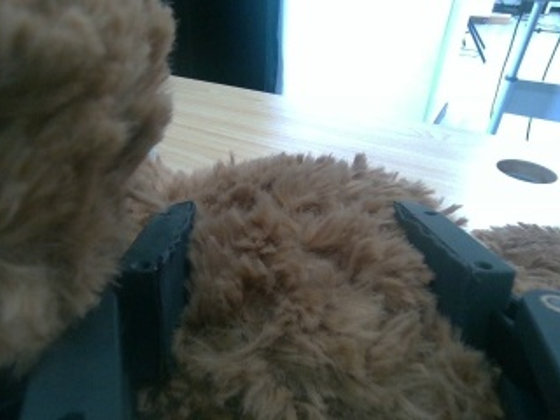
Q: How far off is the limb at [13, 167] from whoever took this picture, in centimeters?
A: 5.5 cm
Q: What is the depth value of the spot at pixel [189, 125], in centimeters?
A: 43.5 cm
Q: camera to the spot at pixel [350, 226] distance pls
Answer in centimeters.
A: 9.5 cm
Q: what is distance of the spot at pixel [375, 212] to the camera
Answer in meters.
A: 0.105 m
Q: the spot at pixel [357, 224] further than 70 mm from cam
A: yes
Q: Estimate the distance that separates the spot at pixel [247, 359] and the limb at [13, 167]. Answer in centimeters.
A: 5.2 cm
